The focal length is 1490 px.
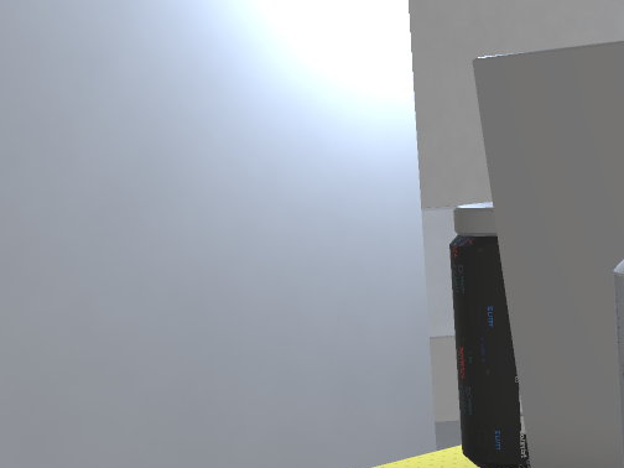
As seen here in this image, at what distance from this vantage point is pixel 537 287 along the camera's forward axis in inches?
27.50

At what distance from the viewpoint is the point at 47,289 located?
3.215 feet

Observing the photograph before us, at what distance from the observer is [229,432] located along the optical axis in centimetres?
106.9

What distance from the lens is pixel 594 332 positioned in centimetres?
67.9

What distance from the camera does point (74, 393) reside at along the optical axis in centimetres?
99.2

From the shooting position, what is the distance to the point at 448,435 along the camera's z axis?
2572 mm

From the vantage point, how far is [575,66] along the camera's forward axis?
655mm

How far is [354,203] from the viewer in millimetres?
1140

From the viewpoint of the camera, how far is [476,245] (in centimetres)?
77.6
